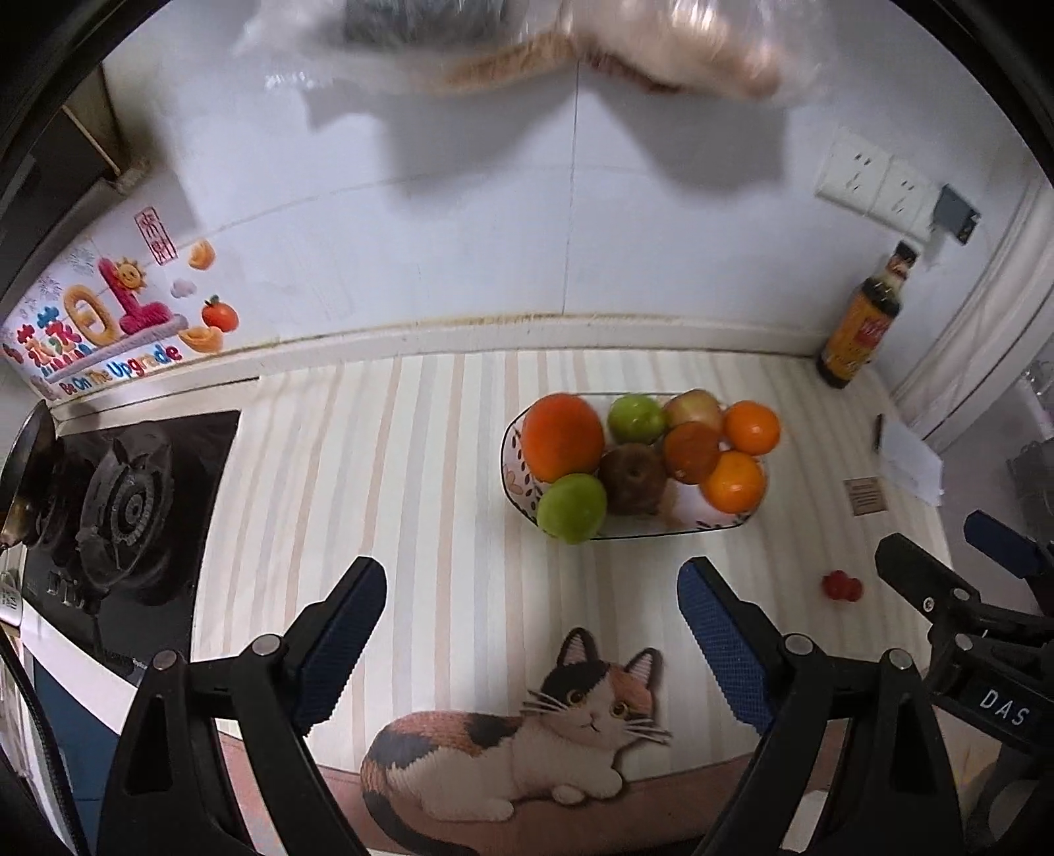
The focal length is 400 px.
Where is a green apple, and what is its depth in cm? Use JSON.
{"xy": [572, 509], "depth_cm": 31.1}
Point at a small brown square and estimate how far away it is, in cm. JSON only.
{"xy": [865, 492], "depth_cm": 38.5}
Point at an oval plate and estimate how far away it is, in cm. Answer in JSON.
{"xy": [686, 512], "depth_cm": 37.0}
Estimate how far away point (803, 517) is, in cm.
37.3
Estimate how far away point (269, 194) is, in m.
0.27
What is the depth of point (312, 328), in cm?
44.1
